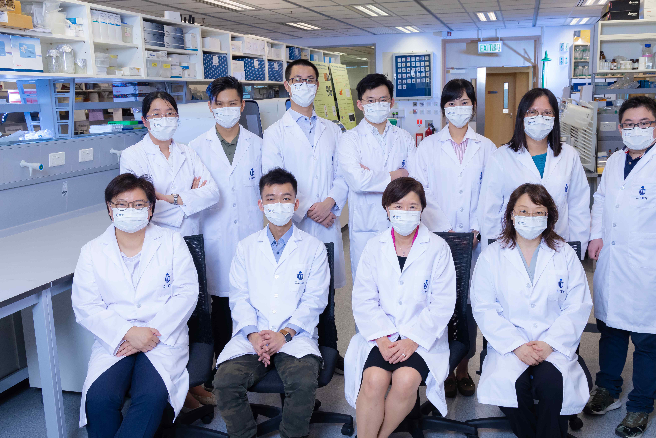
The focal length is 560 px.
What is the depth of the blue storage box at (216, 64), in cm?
619.9
